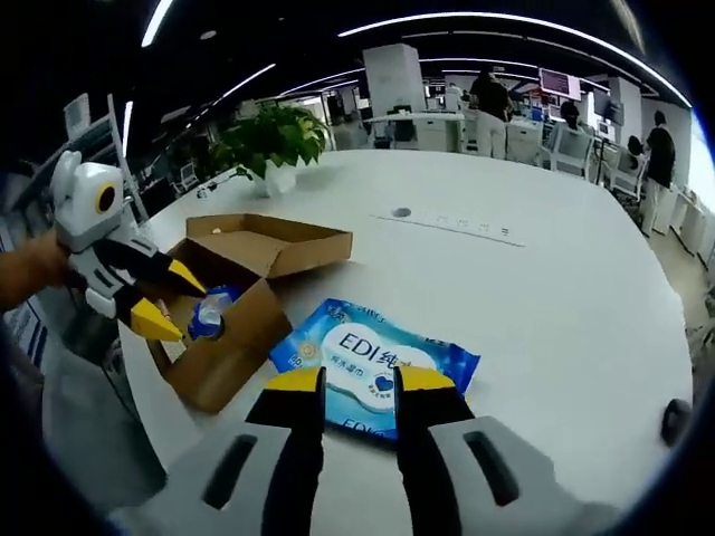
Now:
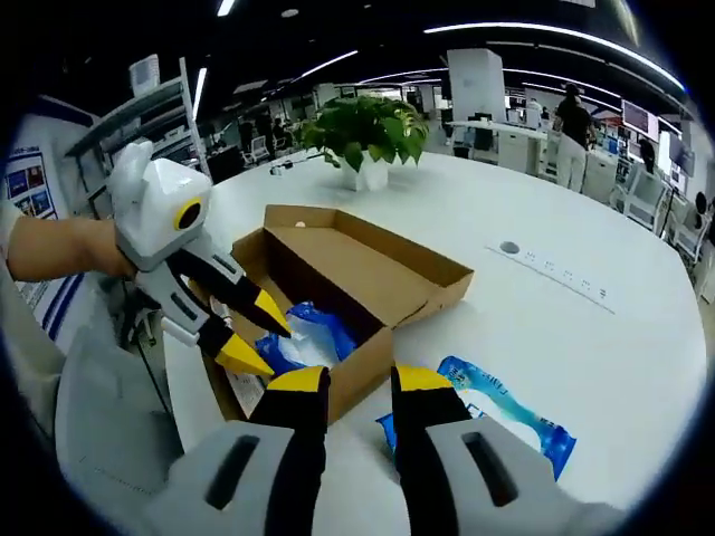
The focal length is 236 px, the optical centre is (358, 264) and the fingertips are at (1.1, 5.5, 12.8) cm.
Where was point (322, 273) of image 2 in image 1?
[227, 257]
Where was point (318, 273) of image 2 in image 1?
[225, 258]
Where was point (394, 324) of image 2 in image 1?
[267, 274]
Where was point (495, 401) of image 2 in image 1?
[373, 329]
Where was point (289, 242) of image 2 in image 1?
[206, 243]
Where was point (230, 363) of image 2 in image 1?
[141, 323]
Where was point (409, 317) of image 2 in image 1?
[274, 266]
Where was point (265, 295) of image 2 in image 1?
[178, 263]
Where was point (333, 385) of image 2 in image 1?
[228, 331]
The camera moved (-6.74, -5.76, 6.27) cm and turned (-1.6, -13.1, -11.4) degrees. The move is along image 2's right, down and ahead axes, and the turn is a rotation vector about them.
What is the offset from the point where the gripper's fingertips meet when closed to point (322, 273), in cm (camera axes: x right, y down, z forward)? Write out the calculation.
Same point in image 1: (227, 257)
Lens distortion: too large to triangulate
Estimated depth ~ 25.2 cm
Right of the camera = (x - centre x) * depth / focal length = (322 - 358) * 25.2 / 236 = -3.8 cm
Down from the camera = (y - centre y) * depth / focal length = (273 - 264) * 25.2 / 236 = 1.0 cm
From the fingertips = (right, down, depth) - fingertips = (-3.8, 1.0, 25.2) - (1.1, 5.5, 12.8) = (-4.9, -4.5, 12.4) cm
Between the fingers? no
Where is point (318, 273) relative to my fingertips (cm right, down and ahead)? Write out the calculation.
Same point in image 1: (225, 258)
Lens distortion: too large to triangulate
Estimated depth ~ 25.3 cm
Right of the camera = (x - centre x) * depth / focal length = (318 - 358) * 25.3 / 236 = -4.3 cm
Down from the camera = (y - centre y) * depth / focal length = (273 - 264) * 25.3 / 236 = 1.0 cm
From the fingertips = (right, down, depth) - fingertips = (-4.3, 1.0, 25.3) - (1.1, 5.5, 12.8) = (-5.4, -4.5, 12.5) cm
Between the fingers? no
